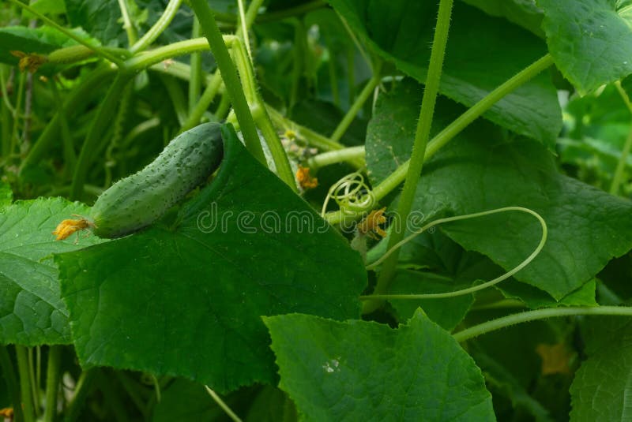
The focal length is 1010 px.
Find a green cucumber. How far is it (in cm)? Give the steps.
Position in the image: (158, 183)
Endpoints: (95, 232), (221, 126)
Size in the image = √((221 - 95)² + (232 - 126)²) = 165 px
True size ≈ 8.2 cm
Distance = focal length × true size / size in the image = 1010 × 8.2 / 165 = 50.2 cm
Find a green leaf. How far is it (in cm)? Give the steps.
Position in the image: (209, 281)
Endpoints: (74, 329), (340, 237)
Size in the image = √((340 - 74)² + (329 - 237)²) = 281 px
True size ≈ 13.2 cm
Distance = focal length × true size / size in the image = 1010 × 13.2 / 281 = 47.4 cm
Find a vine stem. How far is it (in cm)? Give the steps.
Position in the image: (454, 129)
Endpoints: (329, 222), (549, 55)
Size in the image = √((549 - 329)² + (222 - 55)²) = 276 px
True size ≈ 15.7 cm
Distance = focal length × true size / size in the image = 1010 × 15.7 / 276 = 57.5 cm
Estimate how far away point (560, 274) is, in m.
0.561
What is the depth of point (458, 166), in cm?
61.6
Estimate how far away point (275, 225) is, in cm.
50.1
